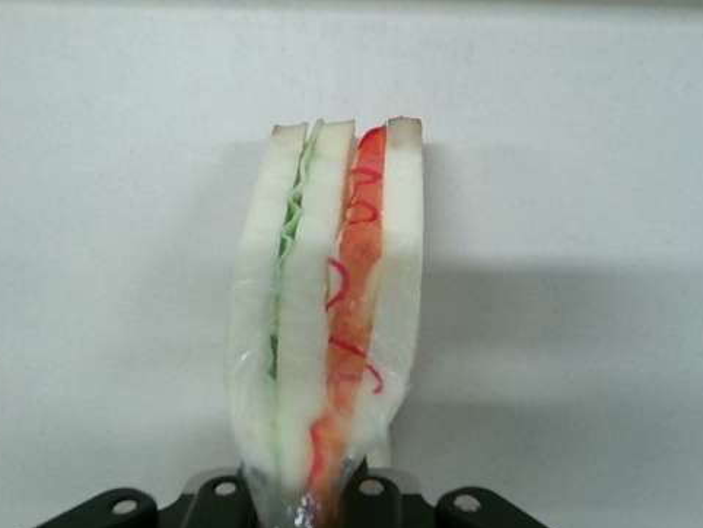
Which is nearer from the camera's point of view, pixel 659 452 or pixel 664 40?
pixel 664 40

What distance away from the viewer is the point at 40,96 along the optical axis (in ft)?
0.672

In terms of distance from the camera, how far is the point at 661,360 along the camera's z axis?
21.2 cm

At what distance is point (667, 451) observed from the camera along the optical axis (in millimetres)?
218

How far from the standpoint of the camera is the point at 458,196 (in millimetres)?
205

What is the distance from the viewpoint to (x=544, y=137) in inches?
7.93

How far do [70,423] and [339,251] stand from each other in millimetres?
152

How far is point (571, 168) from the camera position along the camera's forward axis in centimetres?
20.3

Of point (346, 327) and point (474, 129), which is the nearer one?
point (346, 327)

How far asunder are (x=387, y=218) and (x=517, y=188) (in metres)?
0.078

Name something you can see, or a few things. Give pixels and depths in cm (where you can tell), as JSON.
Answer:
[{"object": "tray", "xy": [614, 197]}, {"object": "sandwich", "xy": [325, 328], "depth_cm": 13.2}]

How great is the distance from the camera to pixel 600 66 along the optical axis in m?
0.197

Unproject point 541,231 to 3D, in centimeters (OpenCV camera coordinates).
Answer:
(7.0, -1.2, 20.6)

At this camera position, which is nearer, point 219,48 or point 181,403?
point 219,48

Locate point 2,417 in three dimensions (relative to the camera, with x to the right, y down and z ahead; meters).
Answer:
(-0.139, 0.061, 0.225)

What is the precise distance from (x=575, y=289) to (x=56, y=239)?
0.195m

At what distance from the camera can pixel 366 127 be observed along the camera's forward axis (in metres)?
0.203

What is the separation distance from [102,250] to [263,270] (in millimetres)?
102
